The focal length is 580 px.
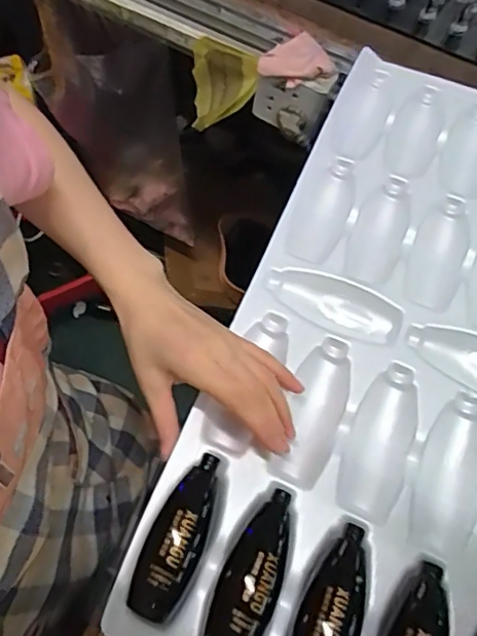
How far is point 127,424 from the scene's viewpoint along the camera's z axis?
0.60 meters

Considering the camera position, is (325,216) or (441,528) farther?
(325,216)

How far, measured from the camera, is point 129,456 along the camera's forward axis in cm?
58.6

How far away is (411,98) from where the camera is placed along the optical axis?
556mm

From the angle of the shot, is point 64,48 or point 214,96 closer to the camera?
point 214,96

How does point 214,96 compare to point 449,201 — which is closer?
point 449,201

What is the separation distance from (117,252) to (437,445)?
268 millimetres

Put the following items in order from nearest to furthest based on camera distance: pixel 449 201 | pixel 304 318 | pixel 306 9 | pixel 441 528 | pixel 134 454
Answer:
pixel 441 528 → pixel 304 318 → pixel 449 201 → pixel 134 454 → pixel 306 9

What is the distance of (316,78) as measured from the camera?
25.08 inches

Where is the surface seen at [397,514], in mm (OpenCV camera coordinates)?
(105, 129, 414)

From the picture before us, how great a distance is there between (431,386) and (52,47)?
2.680 feet

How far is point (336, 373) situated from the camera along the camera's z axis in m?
0.45

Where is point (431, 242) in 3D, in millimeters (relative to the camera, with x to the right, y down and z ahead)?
(163, -66, 498)

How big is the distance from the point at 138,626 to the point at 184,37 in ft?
2.15

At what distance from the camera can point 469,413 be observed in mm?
444

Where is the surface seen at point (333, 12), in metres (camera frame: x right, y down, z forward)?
(0.122, -0.392, 0.709)

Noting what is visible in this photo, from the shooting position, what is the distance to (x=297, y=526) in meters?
0.40

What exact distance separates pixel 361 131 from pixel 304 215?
10.4cm

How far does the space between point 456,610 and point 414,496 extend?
2.65 inches

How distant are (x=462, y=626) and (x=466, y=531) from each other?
0.06 m

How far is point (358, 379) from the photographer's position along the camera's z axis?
451 mm

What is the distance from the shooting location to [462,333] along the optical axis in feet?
1.53

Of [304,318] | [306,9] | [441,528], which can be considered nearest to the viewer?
[441,528]
